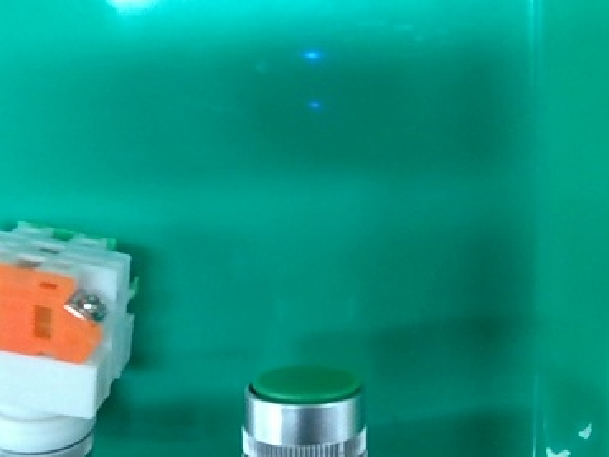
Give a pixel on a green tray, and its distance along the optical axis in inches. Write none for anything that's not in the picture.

(307, 124), 5.9 inches

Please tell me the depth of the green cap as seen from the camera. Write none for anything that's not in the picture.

5.4 inches

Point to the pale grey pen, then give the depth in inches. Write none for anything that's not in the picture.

none

